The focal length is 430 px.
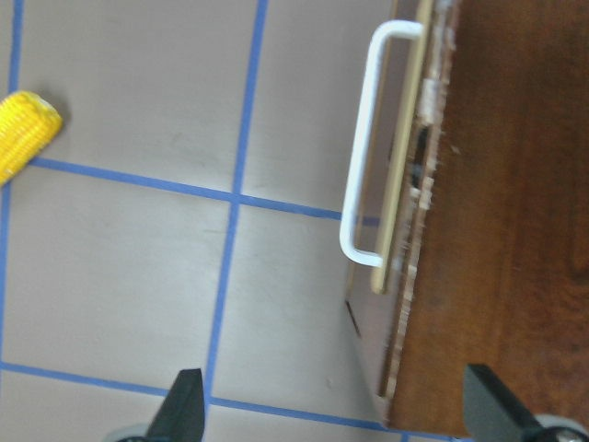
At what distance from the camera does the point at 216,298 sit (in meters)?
0.47

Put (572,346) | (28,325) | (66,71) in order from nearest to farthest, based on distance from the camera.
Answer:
(572,346), (66,71), (28,325)

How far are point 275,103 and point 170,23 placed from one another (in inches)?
5.19

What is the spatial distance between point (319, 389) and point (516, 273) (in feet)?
0.98

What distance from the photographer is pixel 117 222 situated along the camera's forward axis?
1.501 ft

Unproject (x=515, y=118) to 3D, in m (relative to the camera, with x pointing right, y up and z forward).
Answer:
(0.129, 0.061, 0.253)

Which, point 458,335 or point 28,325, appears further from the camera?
point 28,325

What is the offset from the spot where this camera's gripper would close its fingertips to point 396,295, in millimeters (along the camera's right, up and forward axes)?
(52, 9, 120)

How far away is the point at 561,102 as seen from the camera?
25.1cm

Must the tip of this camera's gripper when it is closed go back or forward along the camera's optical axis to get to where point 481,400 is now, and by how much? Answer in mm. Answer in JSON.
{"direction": "back", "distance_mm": 30}

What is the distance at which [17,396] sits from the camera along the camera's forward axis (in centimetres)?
48.4

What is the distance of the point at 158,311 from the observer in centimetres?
47.1

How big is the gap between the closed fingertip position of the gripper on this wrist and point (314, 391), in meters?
0.36

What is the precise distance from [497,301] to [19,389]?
1.681ft

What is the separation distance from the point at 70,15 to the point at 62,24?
1.3 cm

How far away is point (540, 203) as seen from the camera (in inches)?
10.27

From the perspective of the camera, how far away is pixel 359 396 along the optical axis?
19.40 inches

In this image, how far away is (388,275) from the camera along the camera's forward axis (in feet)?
0.97

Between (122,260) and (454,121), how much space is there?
367 millimetres

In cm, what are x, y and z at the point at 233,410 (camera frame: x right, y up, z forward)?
(-7.5, -21.9, 49.1)

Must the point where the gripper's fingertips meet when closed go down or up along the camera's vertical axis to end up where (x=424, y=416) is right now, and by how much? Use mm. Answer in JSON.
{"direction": "down", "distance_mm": 72}

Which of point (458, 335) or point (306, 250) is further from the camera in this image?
point (306, 250)

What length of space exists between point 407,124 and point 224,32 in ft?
0.82

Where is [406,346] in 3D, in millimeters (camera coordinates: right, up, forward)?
(70, -82, 275)

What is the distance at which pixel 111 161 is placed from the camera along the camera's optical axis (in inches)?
17.67

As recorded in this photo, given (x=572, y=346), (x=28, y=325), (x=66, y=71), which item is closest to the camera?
(x=572, y=346)
